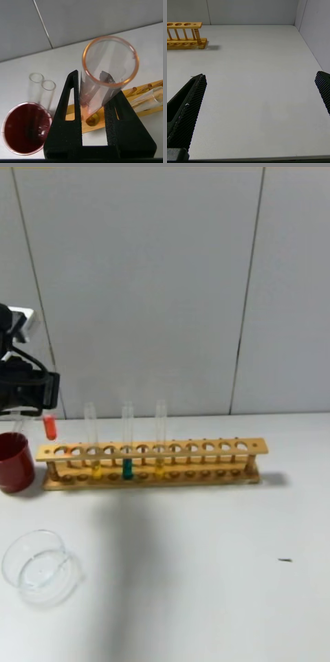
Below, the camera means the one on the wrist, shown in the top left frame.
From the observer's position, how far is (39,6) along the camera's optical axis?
0.255m

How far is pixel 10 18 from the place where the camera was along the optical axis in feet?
0.856

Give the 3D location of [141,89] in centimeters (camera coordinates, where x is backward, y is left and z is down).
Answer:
(-26.6, -10.9, 1.4)

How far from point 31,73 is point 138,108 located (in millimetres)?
259

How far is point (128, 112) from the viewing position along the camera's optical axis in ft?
0.281

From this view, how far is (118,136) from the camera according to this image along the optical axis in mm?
72

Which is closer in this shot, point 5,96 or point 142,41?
point 5,96

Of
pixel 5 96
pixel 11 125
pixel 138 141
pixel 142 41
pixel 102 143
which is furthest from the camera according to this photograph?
pixel 142 41

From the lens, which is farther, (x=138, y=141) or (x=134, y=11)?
(x=134, y=11)

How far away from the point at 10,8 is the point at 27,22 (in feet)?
0.131

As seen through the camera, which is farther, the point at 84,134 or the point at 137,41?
the point at 137,41

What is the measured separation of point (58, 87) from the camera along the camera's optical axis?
346mm

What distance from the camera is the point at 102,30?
0.362m

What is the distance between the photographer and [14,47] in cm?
33.6

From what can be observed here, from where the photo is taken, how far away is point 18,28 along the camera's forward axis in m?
0.289

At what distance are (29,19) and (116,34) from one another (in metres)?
0.224

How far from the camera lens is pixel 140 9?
32.8 cm

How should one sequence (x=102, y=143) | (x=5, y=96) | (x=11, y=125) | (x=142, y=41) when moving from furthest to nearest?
(x=142, y=41) → (x=5, y=96) → (x=102, y=143) → (x=11, y=125)

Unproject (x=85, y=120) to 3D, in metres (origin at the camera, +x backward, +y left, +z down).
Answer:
(-0.233, -0.006, 0.062)

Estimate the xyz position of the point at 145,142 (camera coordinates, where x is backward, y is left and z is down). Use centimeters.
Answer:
(-6.9, -3.0, 2.9)

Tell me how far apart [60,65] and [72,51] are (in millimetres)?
49

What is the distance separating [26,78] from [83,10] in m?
0.205

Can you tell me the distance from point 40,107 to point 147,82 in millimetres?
248
